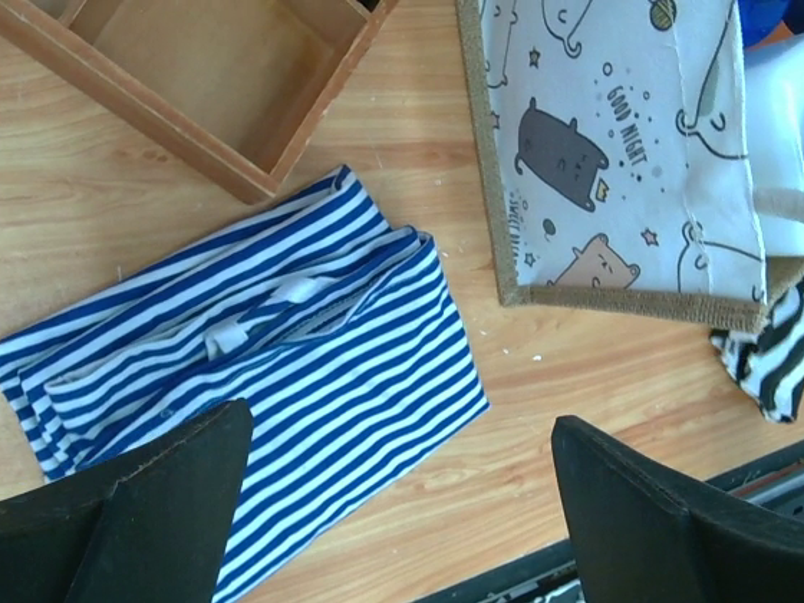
What lateral offset separates the wooden tray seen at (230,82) from the gripper's fingertips? Tell me briefly.
82 millimetres left, roughly.
Is the target, the blue striped cloth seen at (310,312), left or right of where the fingers are? Tell me briefly.
The blue striped cloth? left.
Given the gripper's current pointing direction, how far ahead of the fingertips is the wooden tray? Tell me briefly.
Roughly 177 millimetres ahead of the tips.
What forward advance puts the fingertips level with the blue striped cloth? Tell me briefly.
Still 102 millimetres.
